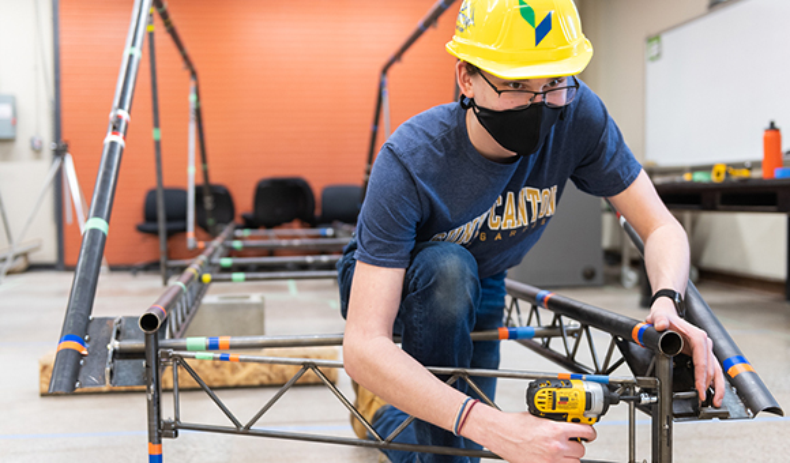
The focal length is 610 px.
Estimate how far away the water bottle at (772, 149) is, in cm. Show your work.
Opposite edges: (772, 121), (772, 178)
Physical span ≈ 31.4 cm
Apparent span = 178 - 121 = 57 px
Depth = focal length × physical span / apparent span = 610 × 31.4 / 57 = 336.0 cm
